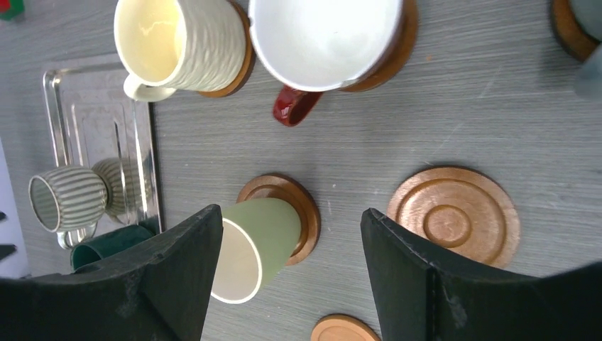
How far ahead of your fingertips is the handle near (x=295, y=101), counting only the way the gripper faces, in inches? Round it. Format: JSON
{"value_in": 5}
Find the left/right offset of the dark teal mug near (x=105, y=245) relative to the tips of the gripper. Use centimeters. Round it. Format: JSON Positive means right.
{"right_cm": -26}
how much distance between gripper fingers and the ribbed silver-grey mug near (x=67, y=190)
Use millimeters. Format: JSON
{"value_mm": 436}
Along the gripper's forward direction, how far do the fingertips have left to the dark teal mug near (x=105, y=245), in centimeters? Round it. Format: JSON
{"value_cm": 11}
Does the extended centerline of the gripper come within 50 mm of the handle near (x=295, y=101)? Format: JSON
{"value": true}
